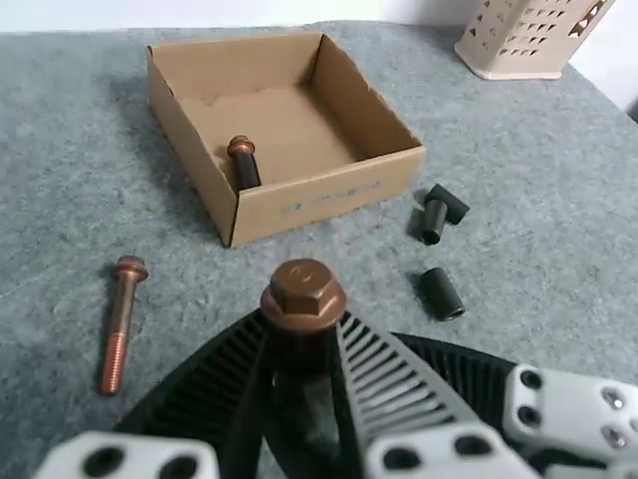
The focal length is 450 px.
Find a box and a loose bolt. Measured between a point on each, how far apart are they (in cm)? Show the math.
Box: pixel (329, 200), depth ≈ 30.7 cm
Loose bolt: pixel (118, 334), depth ≈ 23.6 cm
Difference across the image ≈ 13.6 cm
Depth difference = 30.7 − 23.6 = 7.1 cm
Straight-line distance = √(difference across the image² + depth difference²) = √(13.6² + 7.1²) = 15.3 cm
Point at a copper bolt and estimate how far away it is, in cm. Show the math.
Pixel: (301, 291)
Edges: (268, 319), (334, 277)
Apparent size = √((334 − 268)² + (319 − 277)²) = 78 px
Actual size ≈ 2.0 cm
Depth = focal length × actual size / apparent size = 450 × 2.0 / 78 = 11.5 cm
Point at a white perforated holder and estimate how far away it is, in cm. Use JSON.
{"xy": [523, 34], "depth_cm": 47.8}
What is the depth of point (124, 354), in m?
0.235
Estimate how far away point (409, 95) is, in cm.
45.7
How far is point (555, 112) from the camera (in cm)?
51.2
